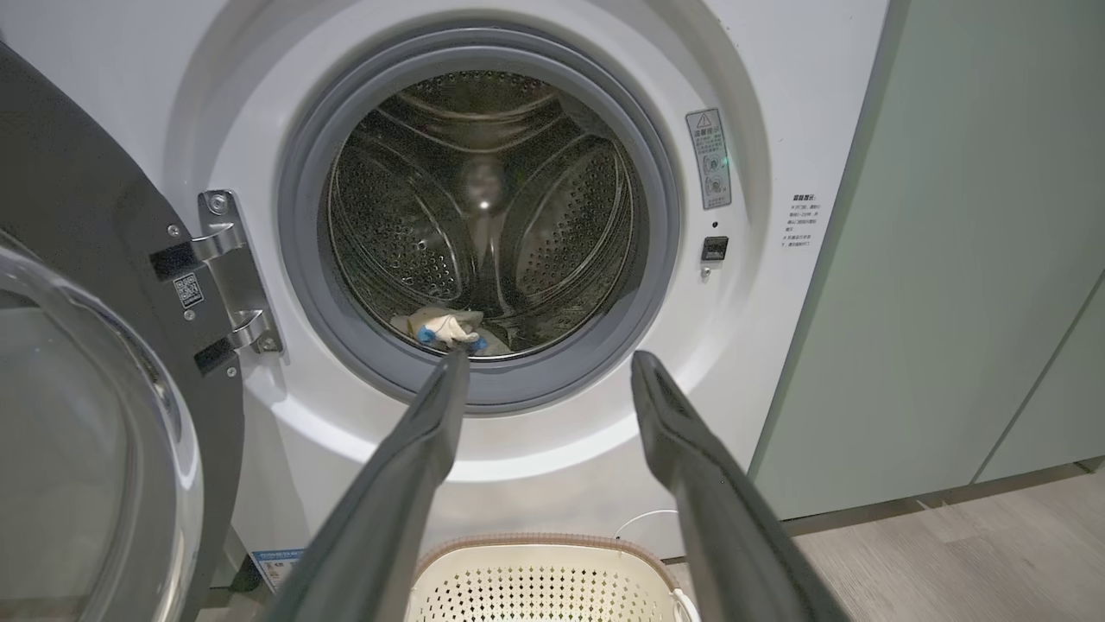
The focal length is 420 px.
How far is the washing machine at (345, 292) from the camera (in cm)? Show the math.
Physical size ≈ 52.3 cm
Edges: (91, 292), (805, 292)
Size in the image = 805 − 91 = 714 px
Distance = focal length × physical size ÷ size in the image = 420 × 52.3 ÷ 714 = 30.8 cm
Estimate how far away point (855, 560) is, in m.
0.62
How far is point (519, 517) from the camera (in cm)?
49.5
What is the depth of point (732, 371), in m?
0.43
